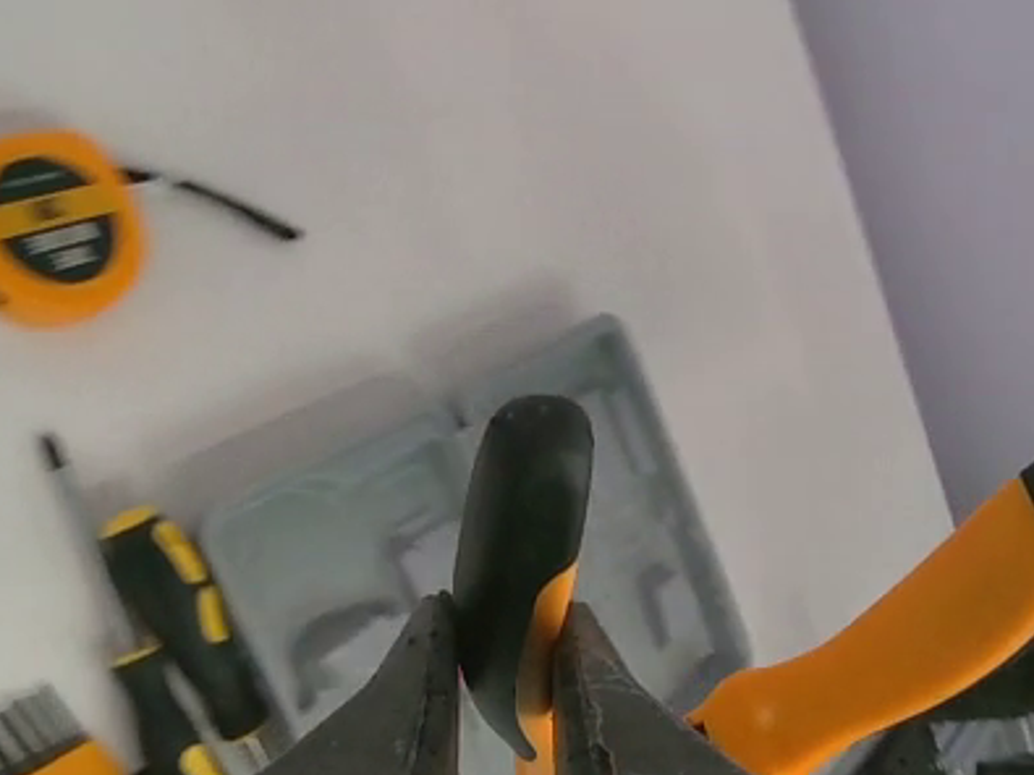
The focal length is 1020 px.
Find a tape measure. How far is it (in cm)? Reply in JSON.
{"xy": [35, 218], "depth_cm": 30.8}
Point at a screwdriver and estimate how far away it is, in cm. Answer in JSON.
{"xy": [176, 750], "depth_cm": 31.7}
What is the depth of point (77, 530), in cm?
32.3
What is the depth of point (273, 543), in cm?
36.5
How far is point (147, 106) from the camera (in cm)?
36.1
